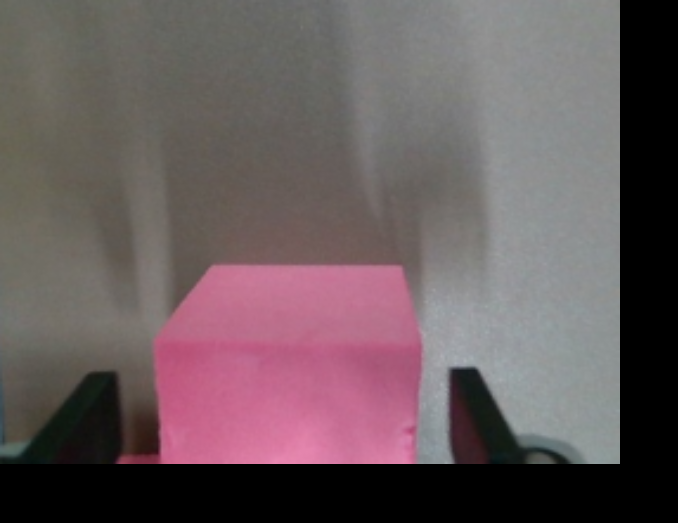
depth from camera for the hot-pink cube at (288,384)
5.1 inches
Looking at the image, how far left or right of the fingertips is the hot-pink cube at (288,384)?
right by 0.1 inches
